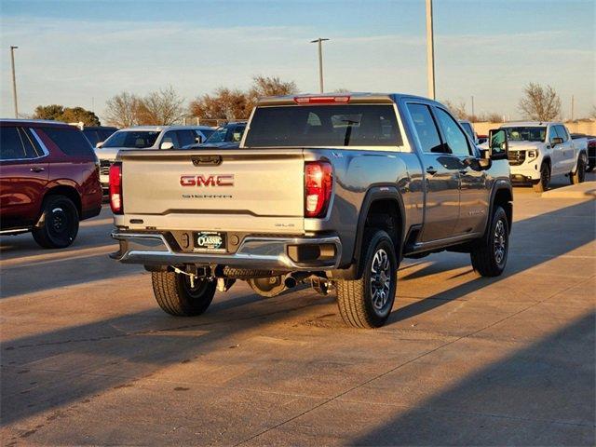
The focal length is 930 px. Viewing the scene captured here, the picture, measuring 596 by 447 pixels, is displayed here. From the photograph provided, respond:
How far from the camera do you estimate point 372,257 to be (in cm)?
779

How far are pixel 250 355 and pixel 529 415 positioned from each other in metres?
2.36

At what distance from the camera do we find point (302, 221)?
23.2 feet

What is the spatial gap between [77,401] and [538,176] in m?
21.7

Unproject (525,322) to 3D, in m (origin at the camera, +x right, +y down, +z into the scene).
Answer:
(1.98, 0.86, 8.12)

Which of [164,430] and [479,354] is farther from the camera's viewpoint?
[479,354]

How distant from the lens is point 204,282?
344 inches

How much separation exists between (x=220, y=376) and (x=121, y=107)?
5457 centimetres

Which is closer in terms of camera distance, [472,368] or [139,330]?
[472,368]

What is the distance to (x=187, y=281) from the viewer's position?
8.57 metres

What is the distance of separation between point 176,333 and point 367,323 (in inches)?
63.9

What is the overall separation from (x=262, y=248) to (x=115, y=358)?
4.58 ft

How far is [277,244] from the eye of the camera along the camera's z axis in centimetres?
714

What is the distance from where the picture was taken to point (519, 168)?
2597cm

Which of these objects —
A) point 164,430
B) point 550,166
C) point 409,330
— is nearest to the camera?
point 164,430

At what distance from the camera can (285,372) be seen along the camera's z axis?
6562mm

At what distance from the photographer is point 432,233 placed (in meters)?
9.23

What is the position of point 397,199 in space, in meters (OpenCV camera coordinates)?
(0.87, -0.21, 8.20)

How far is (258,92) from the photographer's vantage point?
61.2m

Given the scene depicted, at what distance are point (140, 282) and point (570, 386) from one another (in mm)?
5878

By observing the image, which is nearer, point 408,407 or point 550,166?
point 408,407

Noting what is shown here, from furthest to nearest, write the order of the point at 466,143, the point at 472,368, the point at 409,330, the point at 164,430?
the point at 466,143
the point at 409,330
the point at 472,368
the point at 164,430

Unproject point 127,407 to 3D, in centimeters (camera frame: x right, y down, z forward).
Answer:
(-106, 114, 580)
